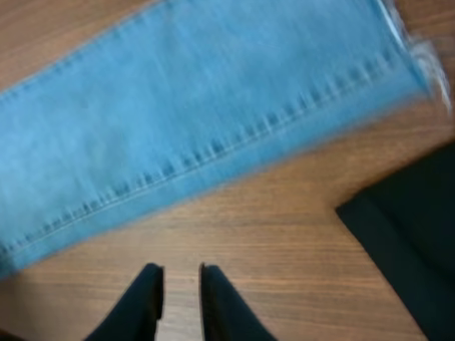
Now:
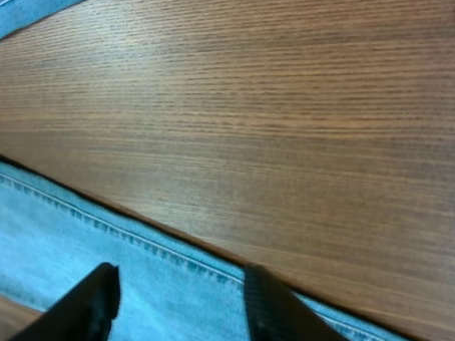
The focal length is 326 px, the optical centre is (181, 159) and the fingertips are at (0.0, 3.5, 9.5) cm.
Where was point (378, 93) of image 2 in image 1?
[291, 260]
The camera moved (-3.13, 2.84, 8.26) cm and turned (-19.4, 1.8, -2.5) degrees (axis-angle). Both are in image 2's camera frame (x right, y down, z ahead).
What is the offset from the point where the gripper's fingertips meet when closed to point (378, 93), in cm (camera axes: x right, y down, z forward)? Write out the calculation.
Same point in image 1: (291, 260)
Lens distortion: small
Without the rotation = (291, 260) rotated by (19.4, -1.8, 2.5) degrees = (273, 150)
Shift in x = 273 - 378 = -105 px
Pixels from centre = 273 - 181 = 92 px
Depth = (focal length × move right - pixels from centre × move ahead) / shift = (326 × (-3.13) - 92 × 8.26) / (-105) = (-1020.38 - 759.92) / (-105) = -1780.3 / (-105) = 17.0 cm
Right of the camera = (x - centre x) × depth / focal length = (378 - 181) × 17.0 / 326 = 10.3 cm
Down from the camera = (y - centre y) × depth / focal length = (93 - 159) × 17.0 / 326 = -3.4 cm
Offset = (right, down, depth) - fingertips = (10.3, -3.4, 17.0) - (0.0, 3.5, 9.5) = (10.3, -6.9, 7.5) cm
Would the fingertips close on that exact spot? no
